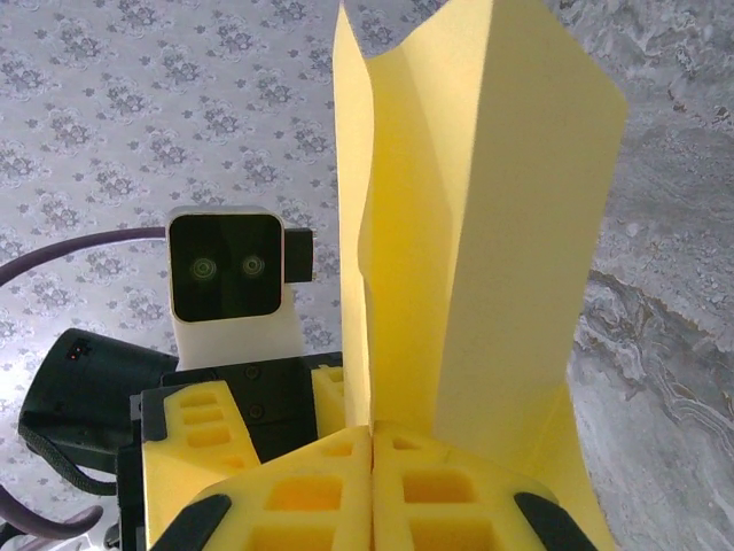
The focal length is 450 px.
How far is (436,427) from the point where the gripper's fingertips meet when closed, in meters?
0.02

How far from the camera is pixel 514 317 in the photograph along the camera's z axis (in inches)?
4.02

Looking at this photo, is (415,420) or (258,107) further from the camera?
(258,107)

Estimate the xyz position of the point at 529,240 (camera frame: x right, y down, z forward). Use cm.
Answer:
(3.5, -0.8, 9.8)

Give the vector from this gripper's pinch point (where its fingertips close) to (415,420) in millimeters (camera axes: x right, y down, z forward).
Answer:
(10, -1, 13)

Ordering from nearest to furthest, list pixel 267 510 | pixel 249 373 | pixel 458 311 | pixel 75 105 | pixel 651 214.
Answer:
pixel 267 510
pixel 458 311
pixel 249 373
pixel 651 214
pixel 75 105

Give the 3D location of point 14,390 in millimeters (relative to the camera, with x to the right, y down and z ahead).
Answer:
(-466, 151, 583)

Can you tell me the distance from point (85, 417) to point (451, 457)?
0.20 m

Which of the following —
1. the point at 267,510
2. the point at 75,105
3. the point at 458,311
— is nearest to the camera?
the point at 267,510

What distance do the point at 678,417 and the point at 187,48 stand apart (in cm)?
67.5

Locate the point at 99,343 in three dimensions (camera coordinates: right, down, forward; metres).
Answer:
(-0.138, 0.035, 0.228)

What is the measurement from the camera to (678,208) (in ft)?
0.91

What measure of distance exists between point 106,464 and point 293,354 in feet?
0.42

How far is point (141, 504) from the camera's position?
15.3cm

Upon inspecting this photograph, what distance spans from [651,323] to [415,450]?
268 mm

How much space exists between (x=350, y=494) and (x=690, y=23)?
371 mm

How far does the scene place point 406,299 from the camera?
10.6 centimetres

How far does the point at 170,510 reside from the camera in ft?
0.34

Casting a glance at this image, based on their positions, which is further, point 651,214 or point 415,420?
point 651,214

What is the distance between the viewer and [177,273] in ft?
0.56

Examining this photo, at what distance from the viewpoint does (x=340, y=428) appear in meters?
0.14

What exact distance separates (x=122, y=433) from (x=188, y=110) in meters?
0.52

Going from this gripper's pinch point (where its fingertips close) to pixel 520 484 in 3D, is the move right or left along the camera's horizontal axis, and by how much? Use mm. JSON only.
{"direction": "right", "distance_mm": 21}

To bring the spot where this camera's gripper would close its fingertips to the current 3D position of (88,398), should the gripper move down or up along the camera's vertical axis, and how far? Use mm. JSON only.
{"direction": "down", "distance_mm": 23}

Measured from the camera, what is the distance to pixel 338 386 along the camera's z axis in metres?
0.15

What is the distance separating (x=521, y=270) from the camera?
10.0 centimetres

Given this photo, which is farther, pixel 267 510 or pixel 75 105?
pixel 75 105
